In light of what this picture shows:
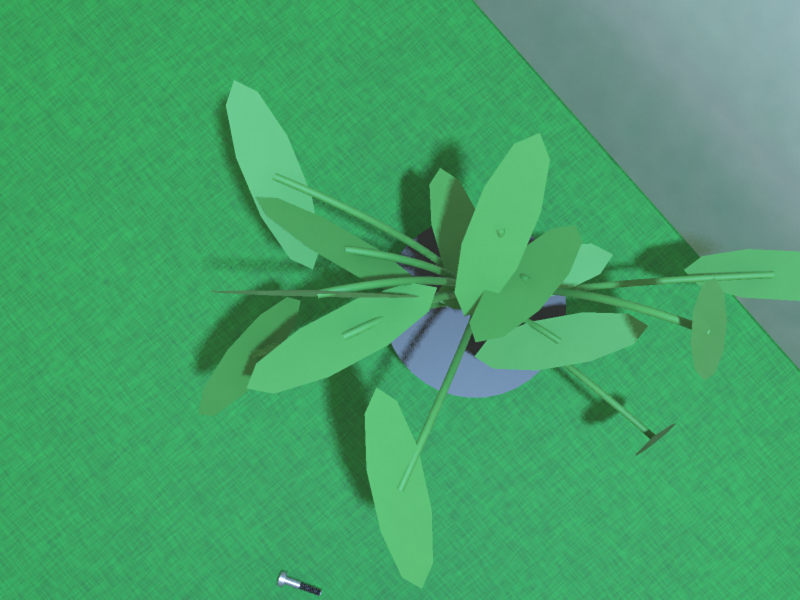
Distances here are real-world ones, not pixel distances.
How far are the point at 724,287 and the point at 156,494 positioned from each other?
17.33 inches

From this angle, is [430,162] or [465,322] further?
[430,162]

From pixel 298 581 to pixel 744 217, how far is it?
484mm

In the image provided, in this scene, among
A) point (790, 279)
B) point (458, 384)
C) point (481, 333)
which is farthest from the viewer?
point (458, 384)

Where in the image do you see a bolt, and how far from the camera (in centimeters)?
(296, 584), 104.8 centimeters

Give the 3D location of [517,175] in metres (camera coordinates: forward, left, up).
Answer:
(0.674, -0.053, 0.056)

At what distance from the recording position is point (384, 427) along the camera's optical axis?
0.689m

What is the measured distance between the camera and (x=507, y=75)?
3.576 ft

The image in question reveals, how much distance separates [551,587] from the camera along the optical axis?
105.7cm

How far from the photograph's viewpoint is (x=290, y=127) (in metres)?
1.086

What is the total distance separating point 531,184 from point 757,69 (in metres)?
0.368

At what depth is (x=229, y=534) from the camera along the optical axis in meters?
1.060

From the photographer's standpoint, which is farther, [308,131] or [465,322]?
[308,131]

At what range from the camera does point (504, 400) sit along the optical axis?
1.069 m

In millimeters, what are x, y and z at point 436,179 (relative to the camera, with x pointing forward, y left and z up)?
(841, -21, 68)

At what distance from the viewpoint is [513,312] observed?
2.280 ft

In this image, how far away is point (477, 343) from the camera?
38.01 inches

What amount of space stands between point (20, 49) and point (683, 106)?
505 mm
